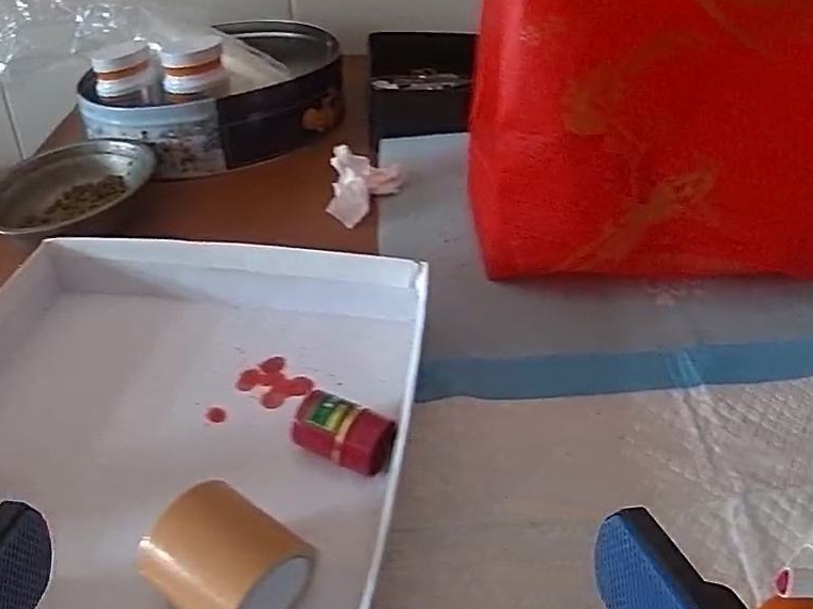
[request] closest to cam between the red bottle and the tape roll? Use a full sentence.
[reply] Of the red bottle and the tape roll, nearest the camera position is the tape roll.
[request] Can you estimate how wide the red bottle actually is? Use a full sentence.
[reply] The true width of the red bottle is 0.029m.
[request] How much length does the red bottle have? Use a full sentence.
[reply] Judging from the image, the red bottle is about 0.046m long.
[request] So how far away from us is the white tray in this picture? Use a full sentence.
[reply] Along the camera's viewing axis, the white tray is 0.367m out.
